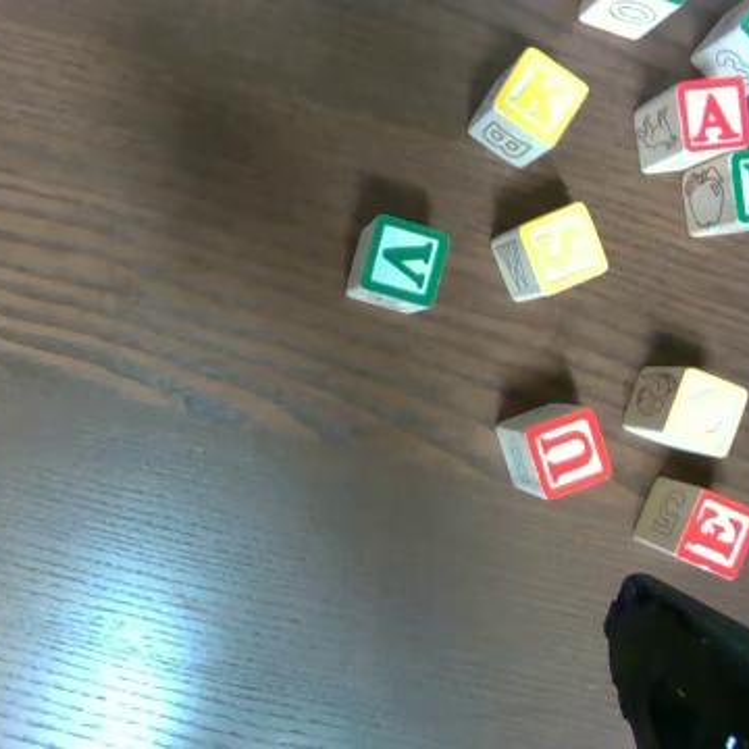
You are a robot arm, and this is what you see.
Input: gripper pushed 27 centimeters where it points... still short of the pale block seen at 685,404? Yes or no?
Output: no
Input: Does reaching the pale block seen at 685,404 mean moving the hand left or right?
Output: right
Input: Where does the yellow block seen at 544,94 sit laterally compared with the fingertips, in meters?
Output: right: 0.105 meters
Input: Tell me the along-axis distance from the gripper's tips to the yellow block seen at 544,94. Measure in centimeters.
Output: 21.6 centimeters
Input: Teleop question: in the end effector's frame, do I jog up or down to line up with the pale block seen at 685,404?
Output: down
